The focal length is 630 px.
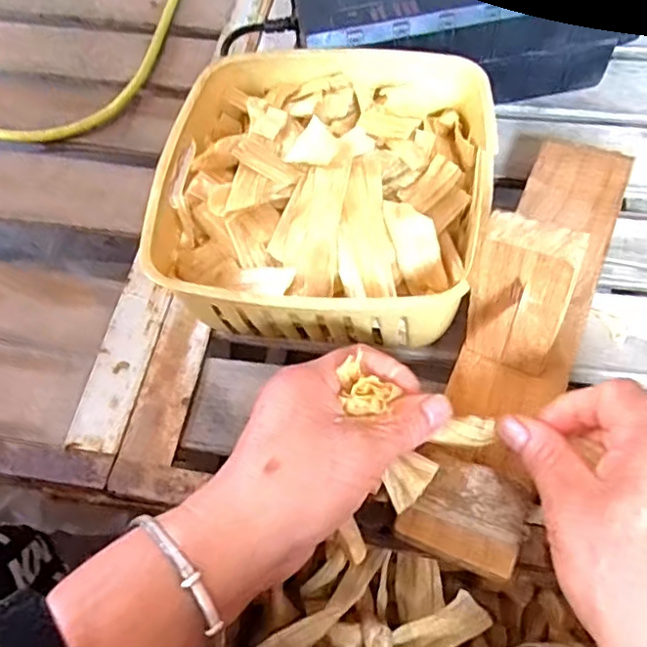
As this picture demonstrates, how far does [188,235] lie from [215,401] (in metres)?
0.100

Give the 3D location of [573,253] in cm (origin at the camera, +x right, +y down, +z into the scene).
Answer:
(10.2, -2.9, 25.6)

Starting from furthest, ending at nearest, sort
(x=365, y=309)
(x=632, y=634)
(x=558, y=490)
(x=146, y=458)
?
(x=146, y=458), (x=365, y=309), (x=558, y=490), (x=632, y=634)

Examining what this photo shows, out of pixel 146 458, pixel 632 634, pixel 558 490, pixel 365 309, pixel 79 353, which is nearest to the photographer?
pixel 632 634

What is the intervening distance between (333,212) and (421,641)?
292 mm

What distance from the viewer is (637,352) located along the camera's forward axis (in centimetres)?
36.0

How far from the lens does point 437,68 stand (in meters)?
0.397

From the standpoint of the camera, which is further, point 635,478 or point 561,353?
point 561,353

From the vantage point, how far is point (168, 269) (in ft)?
1.159

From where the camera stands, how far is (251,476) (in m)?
0.256

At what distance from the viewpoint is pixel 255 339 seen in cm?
39.5

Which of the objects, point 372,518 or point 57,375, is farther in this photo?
point 57,375

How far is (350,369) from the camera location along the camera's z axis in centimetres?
28.7

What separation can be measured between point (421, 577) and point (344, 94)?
0.331 meters

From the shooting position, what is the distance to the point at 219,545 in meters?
0.242

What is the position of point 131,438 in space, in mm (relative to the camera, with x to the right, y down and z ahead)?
(-113, 67, 368)

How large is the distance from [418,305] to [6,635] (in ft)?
0.739

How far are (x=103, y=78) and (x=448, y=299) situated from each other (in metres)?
0.387

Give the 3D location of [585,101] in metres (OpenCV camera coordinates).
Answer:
(0.197, -0.167, 0.470)

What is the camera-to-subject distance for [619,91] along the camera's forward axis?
0.469 meters

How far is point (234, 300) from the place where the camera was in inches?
12.65

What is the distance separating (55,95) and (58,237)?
1.200 feet

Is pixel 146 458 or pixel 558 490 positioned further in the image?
pixel 146 458
